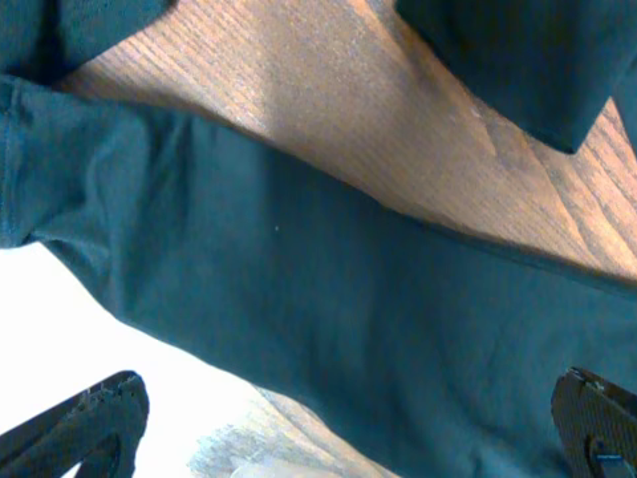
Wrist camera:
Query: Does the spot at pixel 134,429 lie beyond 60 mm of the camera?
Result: yes
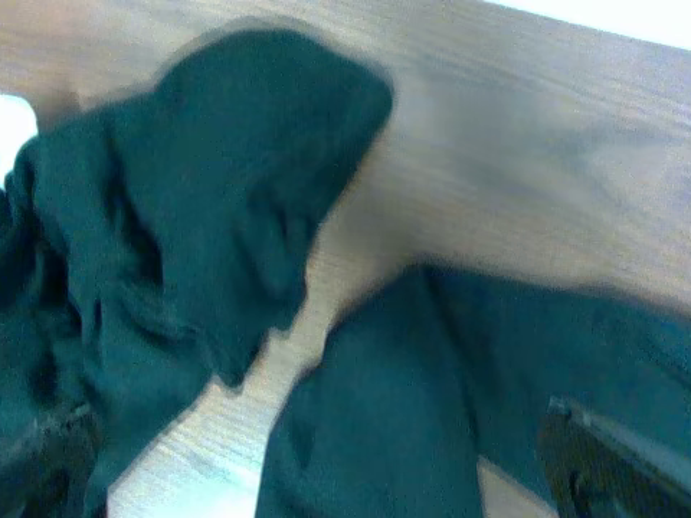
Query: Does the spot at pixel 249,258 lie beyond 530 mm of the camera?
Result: no
